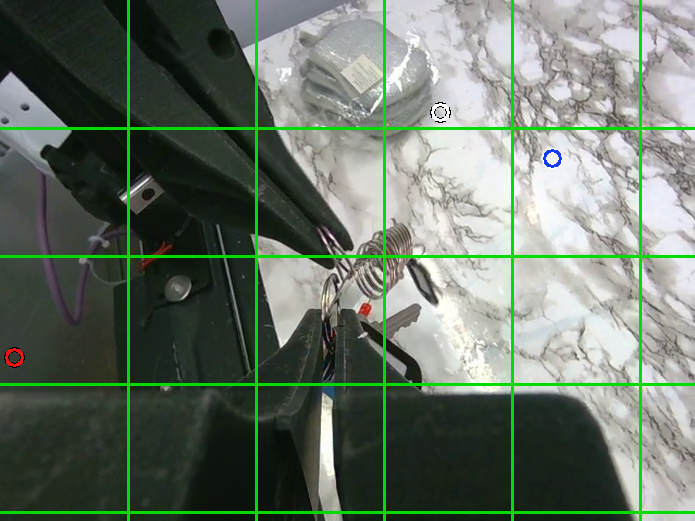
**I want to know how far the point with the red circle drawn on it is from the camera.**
45.5 centimetres

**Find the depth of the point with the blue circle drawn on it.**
41.4 centimetres

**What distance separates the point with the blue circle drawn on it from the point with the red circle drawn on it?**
59.5 centimetres

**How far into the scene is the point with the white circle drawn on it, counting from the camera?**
47.0 centimetres

